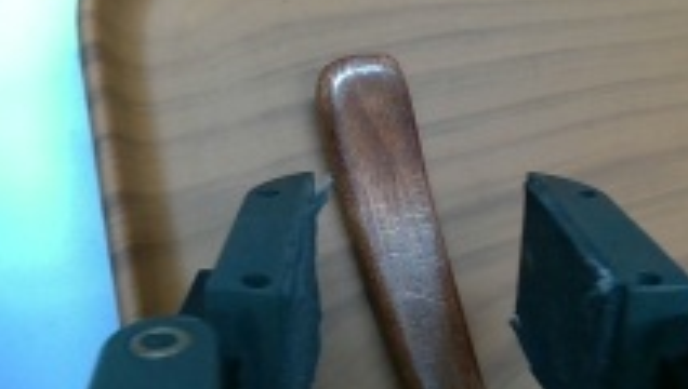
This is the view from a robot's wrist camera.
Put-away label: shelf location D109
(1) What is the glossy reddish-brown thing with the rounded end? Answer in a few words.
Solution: A polished wooden handle
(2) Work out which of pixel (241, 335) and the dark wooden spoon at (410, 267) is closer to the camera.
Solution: Going with pixel (241, 335).
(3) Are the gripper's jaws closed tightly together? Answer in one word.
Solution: No
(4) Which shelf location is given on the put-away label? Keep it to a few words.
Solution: Shelf location D109
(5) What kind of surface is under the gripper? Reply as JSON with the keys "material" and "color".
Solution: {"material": "wood or wood-look", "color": "light brown"}
